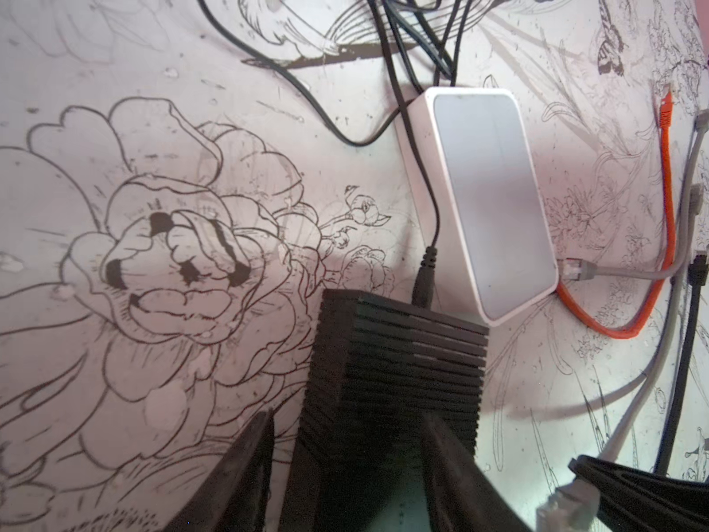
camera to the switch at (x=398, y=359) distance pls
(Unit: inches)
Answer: I'd estimate 4.0in.
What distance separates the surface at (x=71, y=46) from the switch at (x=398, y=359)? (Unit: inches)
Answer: Approximately 5.4in.
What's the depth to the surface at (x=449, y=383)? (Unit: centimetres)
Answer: Maybe 11.2cm.
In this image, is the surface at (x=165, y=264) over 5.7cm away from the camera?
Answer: Yes
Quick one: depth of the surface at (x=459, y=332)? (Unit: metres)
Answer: Maybe 0.117m.
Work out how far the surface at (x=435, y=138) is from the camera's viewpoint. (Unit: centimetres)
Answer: 12.8cm from the camera.
